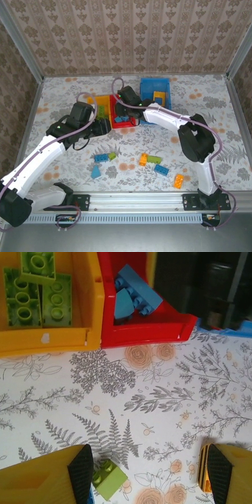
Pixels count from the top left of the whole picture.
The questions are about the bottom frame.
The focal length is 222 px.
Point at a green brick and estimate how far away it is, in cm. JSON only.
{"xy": [109, 478], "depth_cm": 23.4}
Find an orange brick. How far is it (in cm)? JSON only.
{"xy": [202, 473], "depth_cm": 30.4}
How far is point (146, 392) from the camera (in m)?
0.298
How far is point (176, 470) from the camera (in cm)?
30.2
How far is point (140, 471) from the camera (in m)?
0.281
